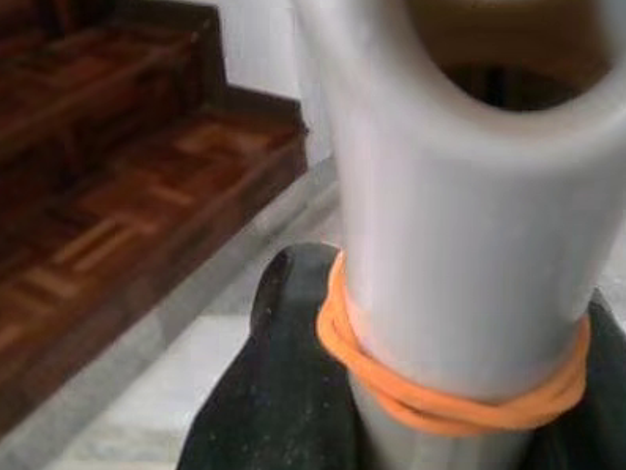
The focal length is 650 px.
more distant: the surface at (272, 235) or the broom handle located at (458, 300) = The surface at (272, 235)
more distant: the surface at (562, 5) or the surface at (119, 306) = The surface at (119, 306)
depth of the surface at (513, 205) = 6.4 cm
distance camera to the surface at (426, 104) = 6.2 cm
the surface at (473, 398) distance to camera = 6.5 cm
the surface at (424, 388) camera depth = 6.4 cm
